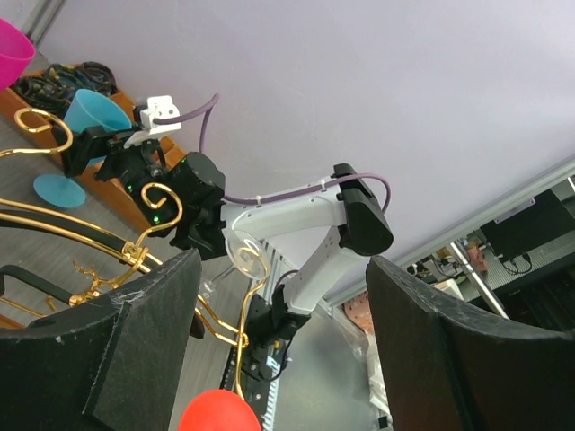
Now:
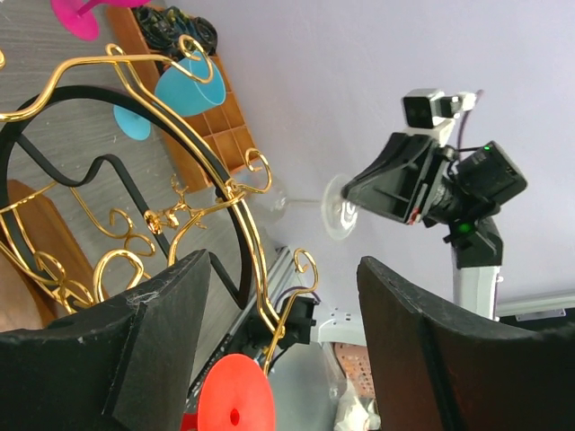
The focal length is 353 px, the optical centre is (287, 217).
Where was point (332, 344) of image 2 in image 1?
[342, 308]
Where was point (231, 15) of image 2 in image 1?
[116, 46]
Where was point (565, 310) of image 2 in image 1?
[534, 198]
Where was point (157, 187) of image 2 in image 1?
hidden
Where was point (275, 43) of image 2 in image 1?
[169, 57]
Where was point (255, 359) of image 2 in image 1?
[267, 357]
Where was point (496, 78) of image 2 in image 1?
[387, 12]
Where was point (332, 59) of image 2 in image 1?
[229, 52]
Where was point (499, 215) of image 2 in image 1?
[442, 138]
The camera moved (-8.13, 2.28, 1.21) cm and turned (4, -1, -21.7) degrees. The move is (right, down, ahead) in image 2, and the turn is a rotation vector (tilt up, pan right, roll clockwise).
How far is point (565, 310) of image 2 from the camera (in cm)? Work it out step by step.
In image 1: (534, 198)
Lens distortion: small
With the camera's turn undone = (534, 198) rotated by (-4, 1, 21.7) degrees = (530, 318)
Shift in x = 530 - 565 = -35 px
Pixels from centre = 530 - 287 = 243 px
Depth = (focal length × move right - pixels from centre × move ahead) / shift = (353 × (-8.13) - 243 × 1.21) / (-35) = (-2869.89 - 294.03) / (-35) = -3163.92 / (-35) = 90.4 cm
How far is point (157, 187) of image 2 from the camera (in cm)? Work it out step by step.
In image 1: hidden, so can't triangulate
Depth ≈ 60.2 cm
